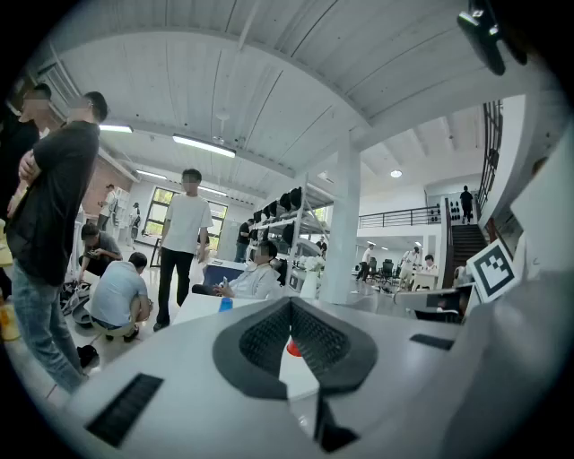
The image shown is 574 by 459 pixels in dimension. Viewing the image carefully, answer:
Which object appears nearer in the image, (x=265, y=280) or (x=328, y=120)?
(x=265, y=280)

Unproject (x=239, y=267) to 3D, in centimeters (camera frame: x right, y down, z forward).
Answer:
(-76.3, 59.5, 207.7)

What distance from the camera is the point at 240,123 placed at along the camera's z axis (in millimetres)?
1794

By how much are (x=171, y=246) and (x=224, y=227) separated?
3571 millimetres

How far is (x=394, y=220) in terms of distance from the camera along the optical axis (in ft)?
17.877

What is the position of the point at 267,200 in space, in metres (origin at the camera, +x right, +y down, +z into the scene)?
(-0.659, -1.032, 4.477)

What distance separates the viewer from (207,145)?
188.0 cm

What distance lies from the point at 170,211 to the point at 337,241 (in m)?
1.878

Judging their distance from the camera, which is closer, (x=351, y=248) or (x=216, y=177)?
(x=351, y=248)

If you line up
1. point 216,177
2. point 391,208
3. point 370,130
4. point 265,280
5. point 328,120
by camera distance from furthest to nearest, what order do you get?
point 391,208 → point 216,177 → point 328,120 → point 370,130 → point 265,280

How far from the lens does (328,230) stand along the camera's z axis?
5.402 ft

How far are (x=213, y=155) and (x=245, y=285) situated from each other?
3.076 metres

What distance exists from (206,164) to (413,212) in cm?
804.9

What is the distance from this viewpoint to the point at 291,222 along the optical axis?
1.482m

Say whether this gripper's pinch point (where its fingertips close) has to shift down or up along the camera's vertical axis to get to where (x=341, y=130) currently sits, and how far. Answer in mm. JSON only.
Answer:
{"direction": "up", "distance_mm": 1543}

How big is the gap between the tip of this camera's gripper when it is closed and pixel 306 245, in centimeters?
149.5

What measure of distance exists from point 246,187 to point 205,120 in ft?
8.738

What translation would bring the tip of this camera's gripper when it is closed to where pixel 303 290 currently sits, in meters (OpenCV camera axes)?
(0.088, 0.302, 0.646)

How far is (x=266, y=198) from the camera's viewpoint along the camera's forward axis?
181.57 inches

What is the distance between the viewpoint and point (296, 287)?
1550 millimetres

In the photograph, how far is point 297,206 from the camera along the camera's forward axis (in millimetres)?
1448

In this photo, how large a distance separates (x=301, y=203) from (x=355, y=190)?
0.727m

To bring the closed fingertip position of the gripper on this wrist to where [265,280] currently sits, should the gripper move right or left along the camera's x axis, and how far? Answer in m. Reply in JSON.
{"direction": "left", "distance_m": 0.208}

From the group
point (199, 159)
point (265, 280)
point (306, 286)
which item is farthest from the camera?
point (199, 159)

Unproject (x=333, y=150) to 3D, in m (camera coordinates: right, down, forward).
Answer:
(0.734, -1.293, 1.915)

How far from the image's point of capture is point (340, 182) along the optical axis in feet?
5.213
